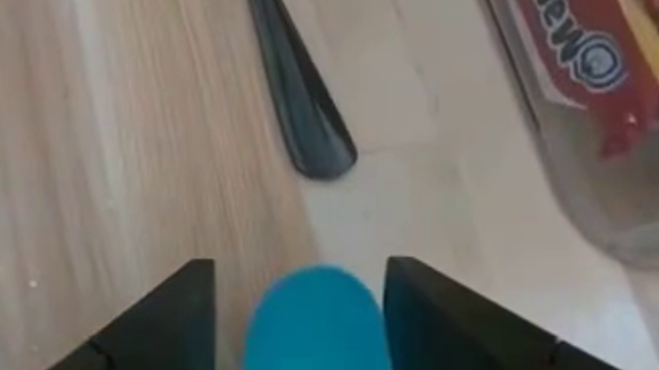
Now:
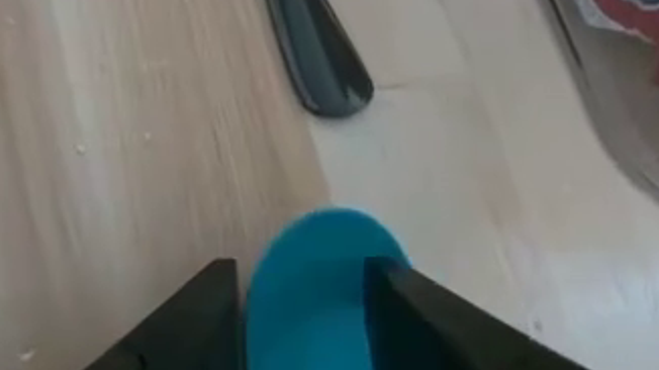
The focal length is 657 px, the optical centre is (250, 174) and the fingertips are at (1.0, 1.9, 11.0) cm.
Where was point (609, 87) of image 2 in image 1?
[565, 155]
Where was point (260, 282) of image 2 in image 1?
[259, 324]
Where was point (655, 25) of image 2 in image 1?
[599, 105]
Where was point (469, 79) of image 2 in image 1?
[443, 145]
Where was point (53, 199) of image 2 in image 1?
[87, 247]
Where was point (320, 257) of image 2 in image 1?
[312, 306]
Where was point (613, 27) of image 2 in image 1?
[567, 103]
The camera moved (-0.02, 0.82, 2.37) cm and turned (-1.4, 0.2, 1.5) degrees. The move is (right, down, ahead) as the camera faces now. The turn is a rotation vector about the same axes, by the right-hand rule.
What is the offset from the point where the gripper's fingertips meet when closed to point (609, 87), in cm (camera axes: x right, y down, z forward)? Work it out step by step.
Match in image 1: (565, 155)
Lens distortion: small
Without the rotation = (565, 155) rotated by (1.4, -0.2, -1.5) degrees = (562, 131)
Disparity in x = 562 - 609 = -47 px
Pixels from centre = 562 - 250 = 312 px
Depth = (focal length · move right - pixels from centre · move ahead) / disparity = (657 · (-0.02) - 312 · 2.37) / (-47) = (-13.14 - 739.44) / (-47) = -752.58 / (-47) = 16.0 cm
Right of the camera = (x - centre x) · depth / focal length = (609 - 250) · 16.0 / 657 = 8.7 cm
Down from the camera = (y - centre y) · depth / focal length = (87 - 174) · 16.0 / 657 = -2.1 cm
From the fingertips = (right, down, depth) - fingertips = (8.7, -2.1, 16.0) - (1.0, 1.9, 11.0) = (7.7, -4.0, 5.0) cm
Between the fingers? no
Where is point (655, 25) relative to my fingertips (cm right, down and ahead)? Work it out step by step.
Match in image 1: (599, 105)
Lens distortion: small
Without the rotation = (599, 105) rotated by (1.4, -0.2, -1.5) degrees = (595, 80)
Disparity in x = 595 - 655 = -60 px
Pixels from centre = 595 - 250 = 345 px
Depth = (focal length · move right - pixels from centre · move ahead) / disparity = (657 · (-0.02) - 345 · 2.37) / (-60) = (-13.14 - 817.65) / (-60) = -830.79 / (-60) = 13.8 cm
Right of the camera = (x - centre x) · depth / focal length = (655 - 250) · 13.8 / 657 = 8.5 cm
Down from the camera = (y - centre y) · depth / focal length = (25 - 174) · 13.8 / 657 = -3.1 cm
From the fingertips = (right, down, depth) - fingertips = (8.5, -3.1, 13.8) - (1.0, 1.9, 11.0) = (7.5, -5.0, 2.8) cm
Between the fingers? no
